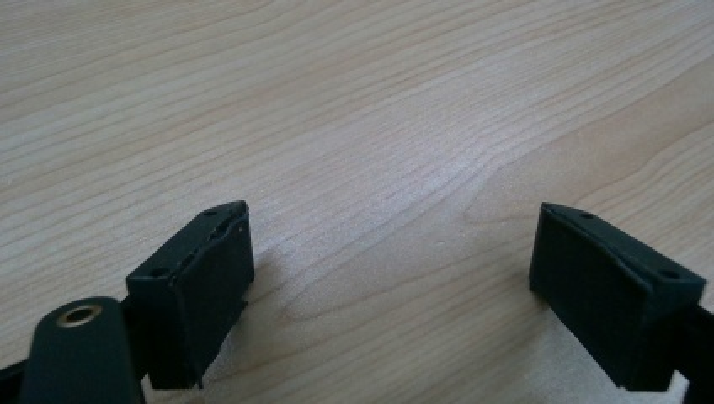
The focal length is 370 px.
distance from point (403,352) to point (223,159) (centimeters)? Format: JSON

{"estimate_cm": 8.3}

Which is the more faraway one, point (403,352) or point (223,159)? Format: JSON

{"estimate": "point (223,159)"}

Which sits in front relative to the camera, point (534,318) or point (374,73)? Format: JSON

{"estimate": "point (534,318)"}

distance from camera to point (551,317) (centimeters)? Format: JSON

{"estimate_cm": 9.9}

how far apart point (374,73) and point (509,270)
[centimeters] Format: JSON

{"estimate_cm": 8.7}

